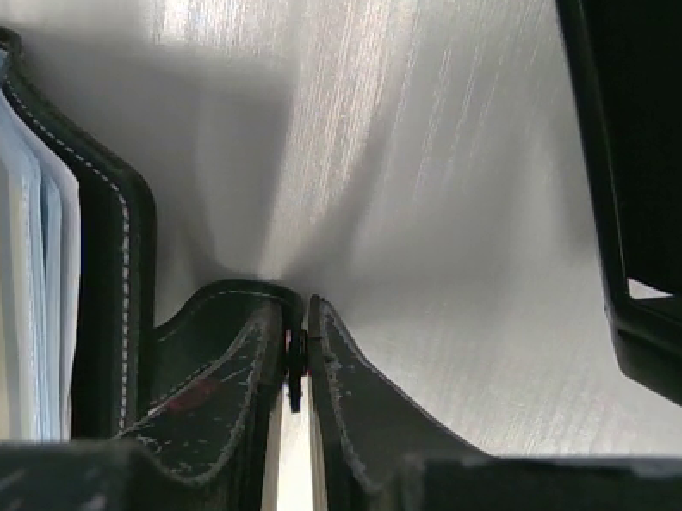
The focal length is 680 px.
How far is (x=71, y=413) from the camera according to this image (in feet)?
0.500

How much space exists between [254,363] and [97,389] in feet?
0.203

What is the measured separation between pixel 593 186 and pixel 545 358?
0.188ft

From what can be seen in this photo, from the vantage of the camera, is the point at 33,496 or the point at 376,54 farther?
the point at 376,54

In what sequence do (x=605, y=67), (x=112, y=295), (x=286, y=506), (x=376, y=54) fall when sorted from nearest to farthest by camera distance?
(x=605, y=67) → (x=376, y=54) → (x=112, y=295) → (x=286, y=506)

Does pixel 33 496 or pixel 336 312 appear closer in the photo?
pixel 33 496

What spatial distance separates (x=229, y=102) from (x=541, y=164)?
0.062m

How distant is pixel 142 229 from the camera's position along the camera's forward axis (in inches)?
5.47

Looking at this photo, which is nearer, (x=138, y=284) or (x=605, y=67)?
(x=605, y=67)

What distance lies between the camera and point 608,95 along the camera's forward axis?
0.279 feet

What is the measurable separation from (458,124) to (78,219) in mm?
78

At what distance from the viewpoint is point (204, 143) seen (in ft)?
0.461

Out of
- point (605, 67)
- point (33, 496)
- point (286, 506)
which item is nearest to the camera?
point (33, 496)

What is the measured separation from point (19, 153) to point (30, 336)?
44mm

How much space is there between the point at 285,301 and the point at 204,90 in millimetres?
48

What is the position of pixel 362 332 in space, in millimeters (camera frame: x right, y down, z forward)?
(5, 17, 150)

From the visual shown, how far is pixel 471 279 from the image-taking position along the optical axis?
0.449 feet

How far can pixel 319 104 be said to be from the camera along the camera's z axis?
130mm

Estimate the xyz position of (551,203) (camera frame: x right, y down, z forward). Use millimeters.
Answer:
(39, -10, 126)

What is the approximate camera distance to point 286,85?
130 millimetres

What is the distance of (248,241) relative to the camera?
148 millimetres

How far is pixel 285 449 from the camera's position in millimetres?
170

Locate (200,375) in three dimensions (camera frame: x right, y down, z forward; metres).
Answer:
(-0.021, 0.018, 0.101)
